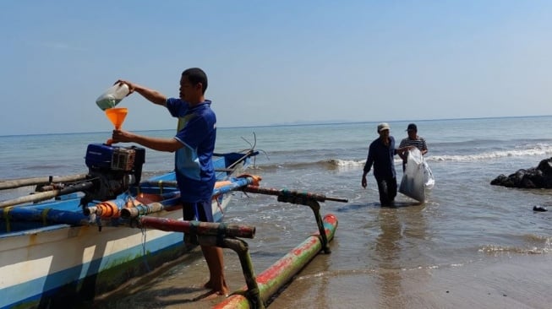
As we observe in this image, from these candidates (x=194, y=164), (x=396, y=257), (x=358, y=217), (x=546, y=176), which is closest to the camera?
(x=194, y=164)

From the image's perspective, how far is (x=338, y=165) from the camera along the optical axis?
2069cm

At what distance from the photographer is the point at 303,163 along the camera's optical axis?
21.8m

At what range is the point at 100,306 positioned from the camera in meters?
4.32

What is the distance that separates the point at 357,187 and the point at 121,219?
9579 mm

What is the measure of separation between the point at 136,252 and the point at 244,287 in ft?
5.82

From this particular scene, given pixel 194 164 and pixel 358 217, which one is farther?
pixel 358 217

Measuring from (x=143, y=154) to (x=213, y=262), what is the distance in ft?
3.92

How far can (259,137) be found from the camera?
6262cm

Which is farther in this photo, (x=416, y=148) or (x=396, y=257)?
(x=416, y=148)

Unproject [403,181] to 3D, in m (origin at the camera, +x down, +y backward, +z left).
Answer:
(0.56, -9.44, -2.63)

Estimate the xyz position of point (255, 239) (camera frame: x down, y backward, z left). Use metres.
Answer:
(1.29, -6.96, 0.31)

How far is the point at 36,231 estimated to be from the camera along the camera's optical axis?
3.58 m

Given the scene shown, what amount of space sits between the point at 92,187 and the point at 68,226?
1.45 feet

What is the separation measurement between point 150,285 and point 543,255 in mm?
4602

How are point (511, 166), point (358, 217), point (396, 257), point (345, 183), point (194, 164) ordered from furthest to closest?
point (511, 166)
point (345, 183)
point (358, 217)
point (396, 257)
point (194, 164)

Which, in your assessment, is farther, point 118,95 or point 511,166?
point 511,166

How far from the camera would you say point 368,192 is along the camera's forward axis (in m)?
11.3

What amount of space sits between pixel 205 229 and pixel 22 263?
1.49 metres

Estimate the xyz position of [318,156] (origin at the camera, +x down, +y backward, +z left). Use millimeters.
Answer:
(119, -25922, -2387)

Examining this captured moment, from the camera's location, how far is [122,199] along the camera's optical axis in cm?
409

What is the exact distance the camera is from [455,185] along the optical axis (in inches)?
480

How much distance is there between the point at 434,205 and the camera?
9.13m
